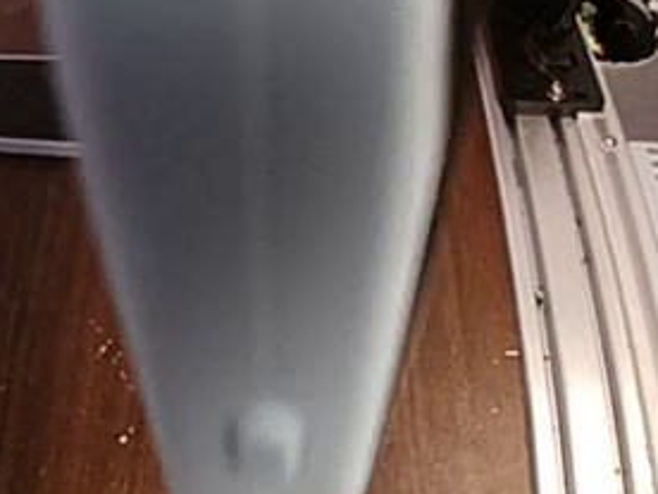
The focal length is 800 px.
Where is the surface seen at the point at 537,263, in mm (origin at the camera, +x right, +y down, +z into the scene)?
(113, 10, 427)

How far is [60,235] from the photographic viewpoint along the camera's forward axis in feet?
1.356

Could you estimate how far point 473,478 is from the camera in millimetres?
350

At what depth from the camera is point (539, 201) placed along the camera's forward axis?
0.448 metres

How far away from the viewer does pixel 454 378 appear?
0.380 m

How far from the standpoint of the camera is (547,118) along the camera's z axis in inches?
19.29

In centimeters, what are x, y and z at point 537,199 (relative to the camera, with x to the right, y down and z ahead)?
(11.9, -2.5, 44.7)

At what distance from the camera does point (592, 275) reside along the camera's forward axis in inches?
16.70

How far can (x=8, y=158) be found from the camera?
17.46 inches

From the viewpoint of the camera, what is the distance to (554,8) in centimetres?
50.0

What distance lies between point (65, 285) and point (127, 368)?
0.198ft

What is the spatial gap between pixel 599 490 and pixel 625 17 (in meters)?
0.355

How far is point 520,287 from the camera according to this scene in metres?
0.413

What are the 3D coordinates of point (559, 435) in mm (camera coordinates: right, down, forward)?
(111, 90, 370)
